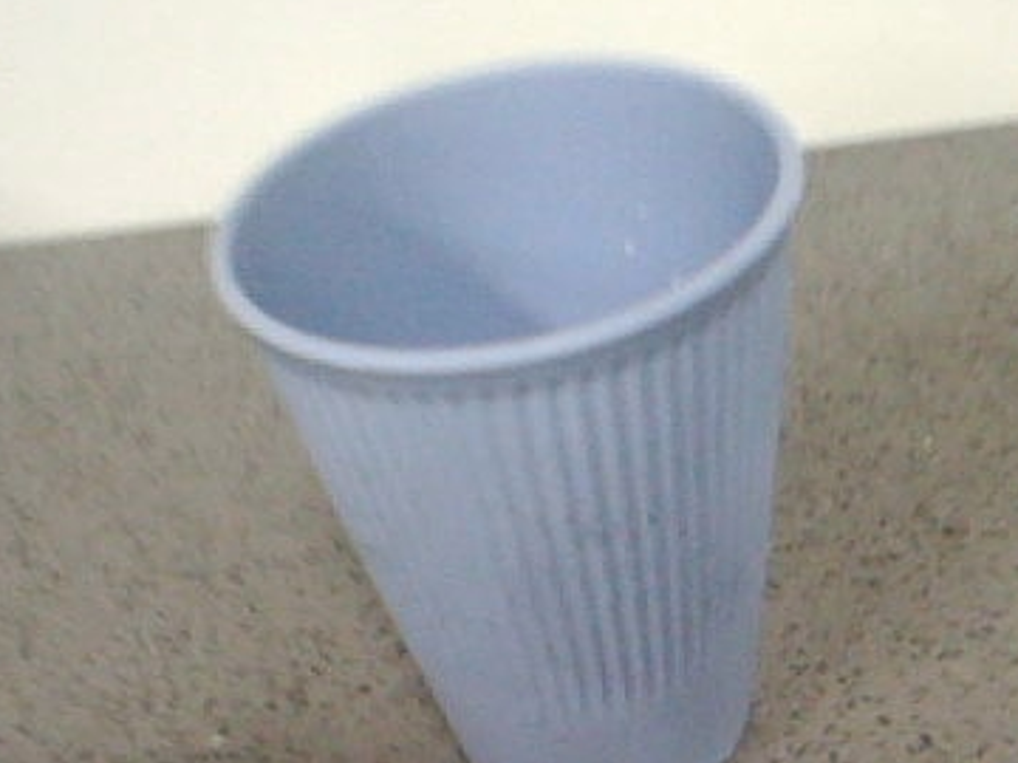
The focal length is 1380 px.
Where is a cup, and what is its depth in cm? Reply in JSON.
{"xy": [527, 450], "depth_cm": 17.2}
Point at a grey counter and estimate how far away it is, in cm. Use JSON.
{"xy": [1013, 450], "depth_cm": 30.0}
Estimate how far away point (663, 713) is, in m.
0.22
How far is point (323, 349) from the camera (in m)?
0.17
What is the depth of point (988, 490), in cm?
29.1
